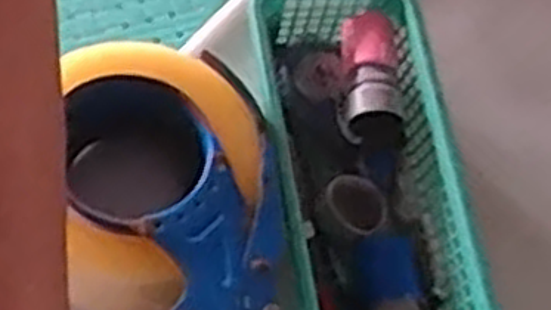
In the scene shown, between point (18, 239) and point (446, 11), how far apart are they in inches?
12.51

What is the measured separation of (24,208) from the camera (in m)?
0.362

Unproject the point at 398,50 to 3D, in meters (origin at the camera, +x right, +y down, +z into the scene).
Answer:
(0.061, -0.053, 0.531)

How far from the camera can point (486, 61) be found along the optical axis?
57.8cm

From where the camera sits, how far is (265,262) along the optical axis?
45.2 cm

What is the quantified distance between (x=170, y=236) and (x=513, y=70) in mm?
232

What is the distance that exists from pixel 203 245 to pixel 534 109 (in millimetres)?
215

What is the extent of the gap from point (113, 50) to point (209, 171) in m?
0.085

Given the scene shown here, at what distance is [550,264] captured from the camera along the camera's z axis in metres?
0.536

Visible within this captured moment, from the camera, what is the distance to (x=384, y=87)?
1.705 feet

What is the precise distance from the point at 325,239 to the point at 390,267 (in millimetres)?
33

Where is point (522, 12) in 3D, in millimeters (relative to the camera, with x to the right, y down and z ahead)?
(134, -78, 585)

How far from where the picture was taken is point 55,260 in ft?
1.217

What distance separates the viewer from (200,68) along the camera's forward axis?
19.62 inches

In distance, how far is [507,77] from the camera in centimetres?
57.4

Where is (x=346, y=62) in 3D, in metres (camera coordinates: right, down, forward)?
(0.035, -0.047, 0.532)

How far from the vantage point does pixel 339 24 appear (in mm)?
553
